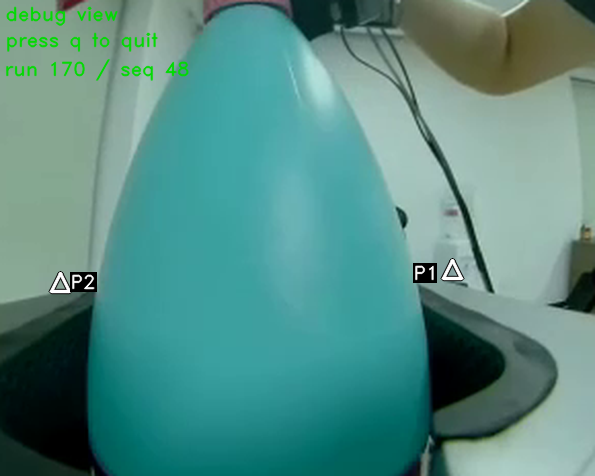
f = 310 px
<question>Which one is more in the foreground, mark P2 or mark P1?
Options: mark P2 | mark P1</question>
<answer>mark P2</answer>
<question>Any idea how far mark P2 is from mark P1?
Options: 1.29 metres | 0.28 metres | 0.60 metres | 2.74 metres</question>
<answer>2.74 metres</answer>
